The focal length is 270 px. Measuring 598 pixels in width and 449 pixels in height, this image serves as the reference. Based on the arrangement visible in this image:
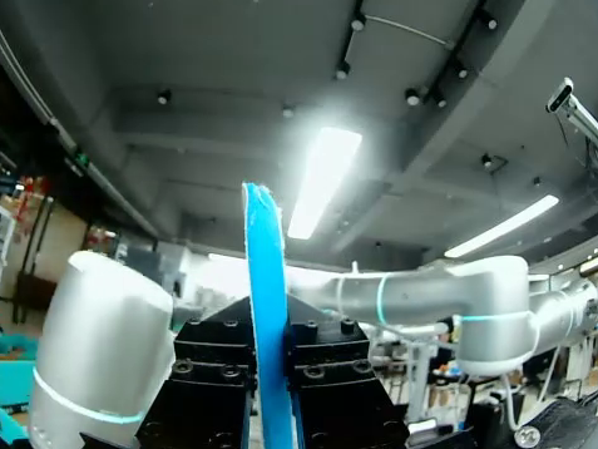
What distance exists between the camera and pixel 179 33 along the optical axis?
4.806 feet

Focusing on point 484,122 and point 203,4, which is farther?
point 484,122

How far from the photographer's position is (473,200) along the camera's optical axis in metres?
2.838

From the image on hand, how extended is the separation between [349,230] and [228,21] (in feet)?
9.300

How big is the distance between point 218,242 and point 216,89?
2838 mm

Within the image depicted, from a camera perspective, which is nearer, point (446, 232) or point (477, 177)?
point (477, 177)

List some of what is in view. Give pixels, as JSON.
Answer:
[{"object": "insole", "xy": [266, 309]}]

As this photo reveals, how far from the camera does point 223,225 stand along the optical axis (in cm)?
442.8

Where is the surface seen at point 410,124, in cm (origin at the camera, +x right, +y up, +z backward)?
(105.3, 89.0, -217.9)

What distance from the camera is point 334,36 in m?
1.499

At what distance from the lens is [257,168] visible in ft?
9.391

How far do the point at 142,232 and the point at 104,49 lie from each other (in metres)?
3.395

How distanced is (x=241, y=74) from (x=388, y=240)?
334.8 centimetres

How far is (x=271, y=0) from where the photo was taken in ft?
4.105

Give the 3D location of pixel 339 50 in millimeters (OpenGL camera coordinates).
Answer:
(322, 1234, -1602)

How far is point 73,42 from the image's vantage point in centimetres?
116.6

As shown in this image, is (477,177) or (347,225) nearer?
(477,177)

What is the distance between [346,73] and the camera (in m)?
1.744
